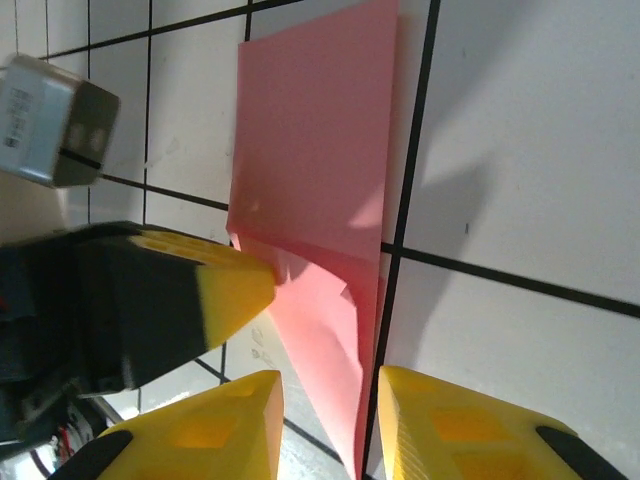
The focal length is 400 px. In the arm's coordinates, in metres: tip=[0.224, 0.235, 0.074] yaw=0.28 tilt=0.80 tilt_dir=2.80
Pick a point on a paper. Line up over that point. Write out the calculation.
Paper: pixel (316, 80)
Where the gripper would land: (443, 333)
Error right in the picture ~ -0.053 m
Error up in the picture ~ 0.103 m
Picture right, in the arm's axes = (cos(yaw), sin(yaw)) = (cos(0.28), sin(0.28)) = (0.961, 0.276)
Picture up, in the arm's axes = (-sin(yaw), cos(yaw)) = (-0.276, 0.961)
Move = error right * picture right + error up * picture up = -0.053 * (0.961, 0.276) + 0.103 * (-0.276, 0.961) = (-0.079, 0.084) m
Target = tip + move = (0.224, 0.235) + (-0.079, 0.084) = (0.145, 0.319) m
Length of the move = sqrt((-0.079)**2 + 0.084**2) = 0.115 m
Lined up already (within 0.02 m)? 0.115 >= 0.02, so no
